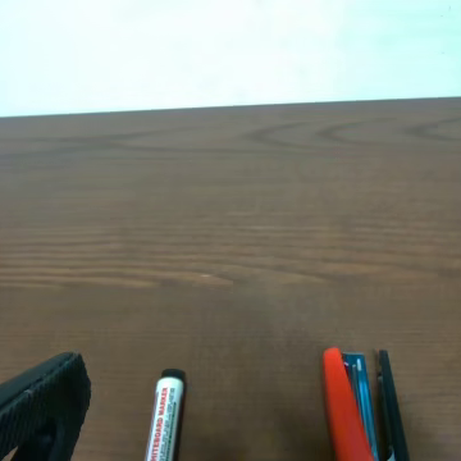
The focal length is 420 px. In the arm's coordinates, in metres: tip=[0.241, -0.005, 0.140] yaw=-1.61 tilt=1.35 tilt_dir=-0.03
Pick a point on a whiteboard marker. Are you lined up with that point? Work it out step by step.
Whiteboard marker: at (164, 430)
Where the gripper would land if lowered vertically: below the picture
Offset right in the picture ≈ -0.067 m
Offset up in the picture ≈ 0.055 m
Picture right, in the arm's axes = (cos(yaw), sin(yaw)) = (cos(-1.61), sin(-1.61)) = (-0.039, -0.999)
Picture up, in the arm's axes = (-sin(yaw), cos(yaw)) = (0.999, -0.039)
Move = offset right · picture right + offset up · picture up = -0.067 · (-0.039, -0.999) + 0.055 · (0.999, -0.039) = (0.058, 0.065) m
Target = tip + move = (0.241, -0.005) + (0.058, 0.065) = (0.299, 0.060) m
Length of the move = √(0.058² + 0.065²) = 0.087 m
Lined up (within 0.02 m)? 0.087 ≥ 0.02, so no
